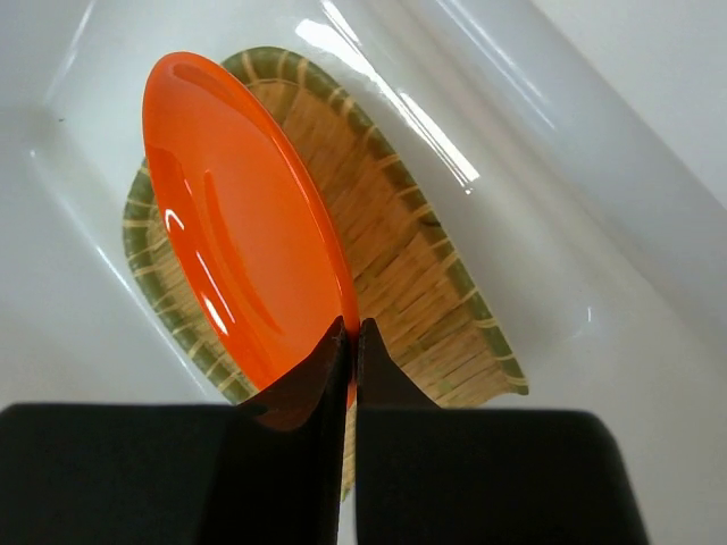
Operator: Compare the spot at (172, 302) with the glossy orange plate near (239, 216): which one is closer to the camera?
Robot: the glossy orange plate near (239, 216)
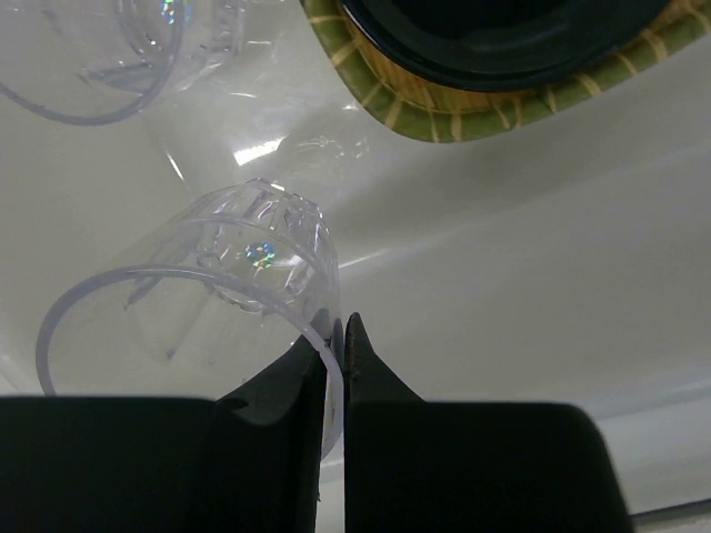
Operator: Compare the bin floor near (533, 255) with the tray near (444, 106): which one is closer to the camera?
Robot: the tray
